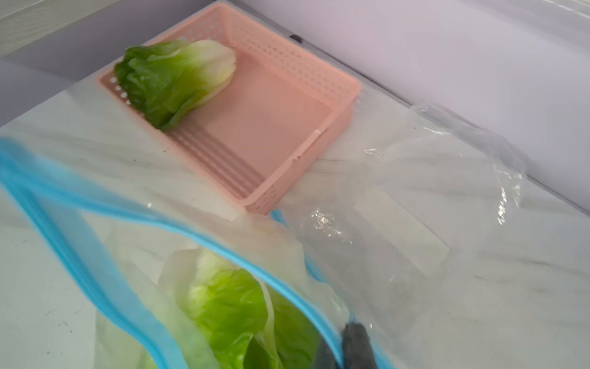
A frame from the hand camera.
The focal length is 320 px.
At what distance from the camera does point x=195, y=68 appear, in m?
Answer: The depth is 0.523 m.
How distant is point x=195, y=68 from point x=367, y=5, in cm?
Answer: Around 30.1 cm, point to point.
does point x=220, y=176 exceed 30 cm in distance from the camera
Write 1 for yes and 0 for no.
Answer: 1
